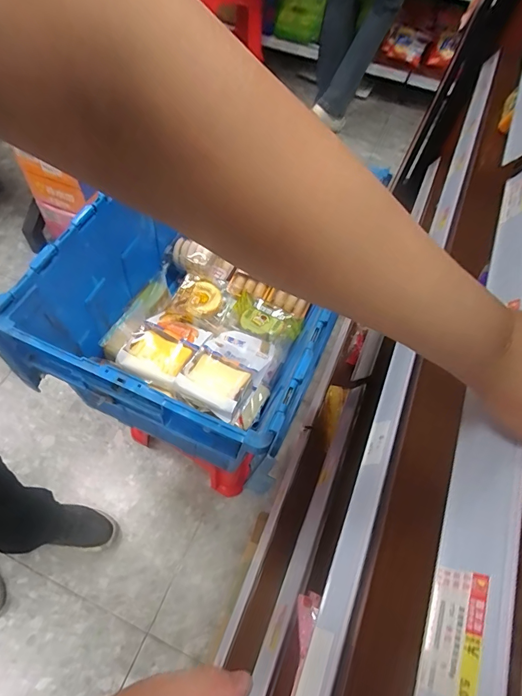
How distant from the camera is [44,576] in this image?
95.3cm

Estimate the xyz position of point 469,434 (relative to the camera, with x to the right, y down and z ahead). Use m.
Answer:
(0.143, 0.062, 0.284)

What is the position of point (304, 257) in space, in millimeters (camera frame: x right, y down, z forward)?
(21, -45, 207)

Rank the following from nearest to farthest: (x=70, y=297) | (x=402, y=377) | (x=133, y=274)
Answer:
(x=402, y=377) < (x=70, y=297) < (x=133, y=274)

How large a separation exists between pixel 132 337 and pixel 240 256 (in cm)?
54.2

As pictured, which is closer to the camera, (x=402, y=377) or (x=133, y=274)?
(x=402, y=377)

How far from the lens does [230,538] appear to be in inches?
42.33

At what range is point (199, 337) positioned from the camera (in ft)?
2.454

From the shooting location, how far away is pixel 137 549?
1.026 meters

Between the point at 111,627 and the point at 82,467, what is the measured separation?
17.61 inches

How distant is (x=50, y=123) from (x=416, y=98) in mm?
2703

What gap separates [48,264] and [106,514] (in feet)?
2.593

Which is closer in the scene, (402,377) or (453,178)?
(402,377)

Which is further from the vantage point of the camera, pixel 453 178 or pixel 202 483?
pixel 202 483

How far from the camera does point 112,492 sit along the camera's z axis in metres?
1.103

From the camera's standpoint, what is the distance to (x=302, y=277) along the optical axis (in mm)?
218

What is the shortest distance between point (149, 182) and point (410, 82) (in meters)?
2.727

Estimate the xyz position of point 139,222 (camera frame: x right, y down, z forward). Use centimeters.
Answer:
(-23.2, -23.1, 73.9)

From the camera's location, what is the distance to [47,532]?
902 mm

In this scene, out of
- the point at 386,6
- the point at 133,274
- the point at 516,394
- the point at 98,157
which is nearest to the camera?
the point at 98,157

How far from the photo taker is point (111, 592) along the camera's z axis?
95.2cm

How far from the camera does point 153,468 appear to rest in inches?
45.79

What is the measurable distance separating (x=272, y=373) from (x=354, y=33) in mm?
2272
